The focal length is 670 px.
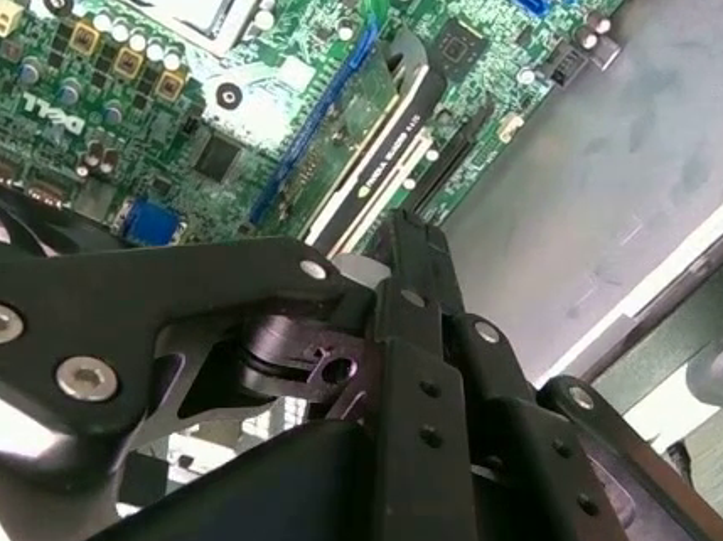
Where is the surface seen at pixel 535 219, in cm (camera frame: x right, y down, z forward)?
(7.2, -2.1, 27.6)

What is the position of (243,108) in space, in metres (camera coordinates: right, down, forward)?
(-0.052, -0.071, 0.297)

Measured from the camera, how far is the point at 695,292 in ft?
0.562

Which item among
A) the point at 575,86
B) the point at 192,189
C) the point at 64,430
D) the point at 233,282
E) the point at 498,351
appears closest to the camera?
the point at 64,430

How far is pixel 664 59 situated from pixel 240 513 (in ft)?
0.798

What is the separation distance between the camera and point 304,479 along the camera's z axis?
0.253ft

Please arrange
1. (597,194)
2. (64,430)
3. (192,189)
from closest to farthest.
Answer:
(64,430) → (597,194) → (192,189)

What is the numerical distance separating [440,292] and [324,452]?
6.0 centimetres

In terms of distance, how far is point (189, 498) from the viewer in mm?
68

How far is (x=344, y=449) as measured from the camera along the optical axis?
0.278ft

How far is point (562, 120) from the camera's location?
289mm

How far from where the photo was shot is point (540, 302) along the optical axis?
0.251m

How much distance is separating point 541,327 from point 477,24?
0.432 ft

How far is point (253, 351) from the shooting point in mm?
109

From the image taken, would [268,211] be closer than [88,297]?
No

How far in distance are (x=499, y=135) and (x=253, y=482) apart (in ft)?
0.866

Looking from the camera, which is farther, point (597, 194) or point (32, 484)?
point (597, 194)

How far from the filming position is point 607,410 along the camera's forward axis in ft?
0.392

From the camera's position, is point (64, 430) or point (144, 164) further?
point (144, 164)

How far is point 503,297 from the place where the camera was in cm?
27.2

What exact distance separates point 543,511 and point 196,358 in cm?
5.3

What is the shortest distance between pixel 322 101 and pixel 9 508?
9.63 inches

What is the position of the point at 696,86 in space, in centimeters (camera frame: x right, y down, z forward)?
(11.4, -6.3, 22.9)
